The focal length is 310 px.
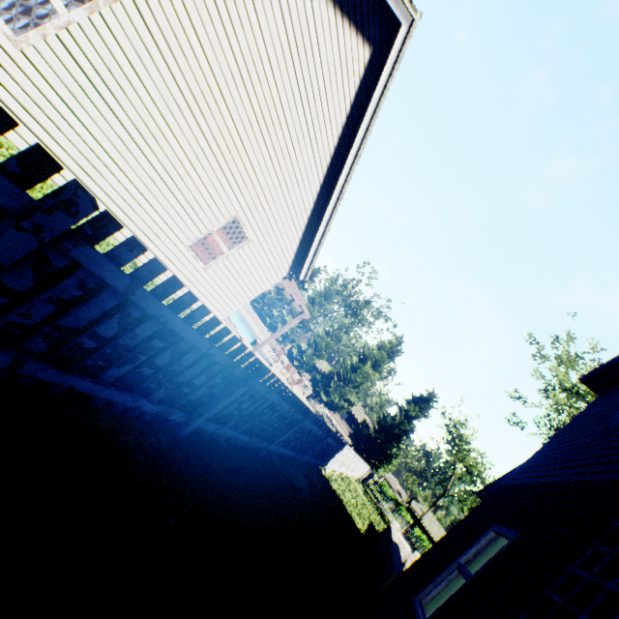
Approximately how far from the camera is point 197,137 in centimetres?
609

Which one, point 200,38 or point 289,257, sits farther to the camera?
point 289,257

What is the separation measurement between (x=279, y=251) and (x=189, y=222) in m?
2.96

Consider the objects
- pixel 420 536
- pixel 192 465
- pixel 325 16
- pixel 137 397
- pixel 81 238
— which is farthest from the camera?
pixel 420 536

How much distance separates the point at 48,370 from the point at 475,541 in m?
5.77

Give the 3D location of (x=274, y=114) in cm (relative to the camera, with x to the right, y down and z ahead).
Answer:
(-76, -417, 662)

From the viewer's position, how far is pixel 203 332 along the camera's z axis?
9.02 feet

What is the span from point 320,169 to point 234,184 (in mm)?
2466

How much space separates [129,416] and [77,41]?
527cm

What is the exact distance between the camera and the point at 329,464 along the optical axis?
1183 cm

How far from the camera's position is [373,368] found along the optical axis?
3716 cm

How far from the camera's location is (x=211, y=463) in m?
3.80

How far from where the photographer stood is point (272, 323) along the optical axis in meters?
40.3

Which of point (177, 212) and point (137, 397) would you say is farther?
point (177, 212)

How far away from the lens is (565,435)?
6020mm

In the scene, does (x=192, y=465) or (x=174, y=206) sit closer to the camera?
(x=192, y=465)

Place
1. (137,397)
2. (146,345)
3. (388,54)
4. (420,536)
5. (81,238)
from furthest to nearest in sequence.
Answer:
1. (420,536)
2. (388,54)
3. (137,397)
4. (146,345)
5. (81,238)

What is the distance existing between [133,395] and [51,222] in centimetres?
178

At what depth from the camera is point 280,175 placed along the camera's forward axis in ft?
25.3

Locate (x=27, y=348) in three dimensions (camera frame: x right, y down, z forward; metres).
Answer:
(-1.76, 0.24, 1.93)

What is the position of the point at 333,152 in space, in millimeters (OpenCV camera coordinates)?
(623, -4134, 8141)

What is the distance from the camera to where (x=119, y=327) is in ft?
7.24

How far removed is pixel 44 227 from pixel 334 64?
288 inches
